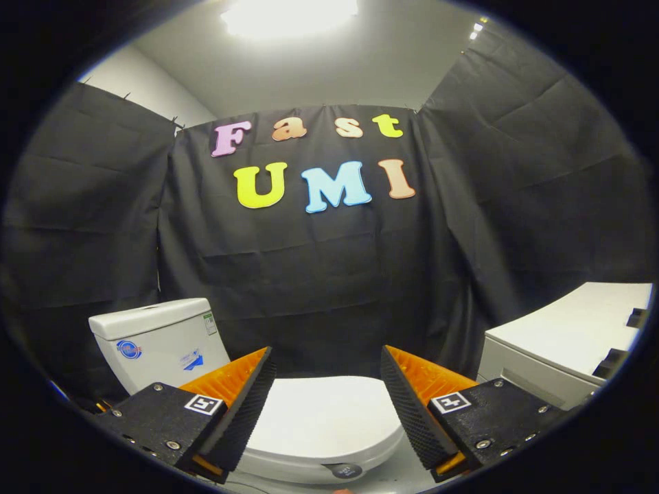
Q1. Can you tell how far the white ceramic cistern near (158, 339) is from the camera?
A1. Roughly 0.328 m.

Q2. how far away is the black cloth wall near (312, 288) from the camera in this shot
A2. That's 1.119 m.

Q3. Estimate depth: the spot at (289, 324).
A3. The camera is 1.074 m from the spot at (289, 324).

Q4. Can you tell how far the spot at (242, 134) is from the camera?
A4. Its depth is about 1.346 m.

Q5. Under 3 m from the camera, the spot at (331, 136)?
A5. Yes

